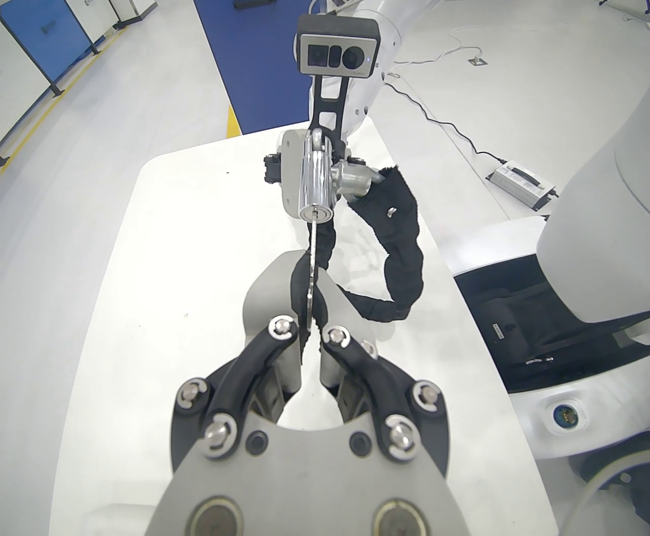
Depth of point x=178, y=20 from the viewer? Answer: 354.9cm.
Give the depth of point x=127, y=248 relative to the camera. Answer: 47.3cm.
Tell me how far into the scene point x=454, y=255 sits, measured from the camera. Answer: 67.1cm.
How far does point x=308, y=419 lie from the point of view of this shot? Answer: 29.0cm.
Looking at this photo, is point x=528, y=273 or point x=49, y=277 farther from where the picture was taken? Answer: Point x=49, y=277.
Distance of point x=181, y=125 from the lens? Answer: 192.0cm.
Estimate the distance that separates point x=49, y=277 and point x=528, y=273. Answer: 226.0cm.
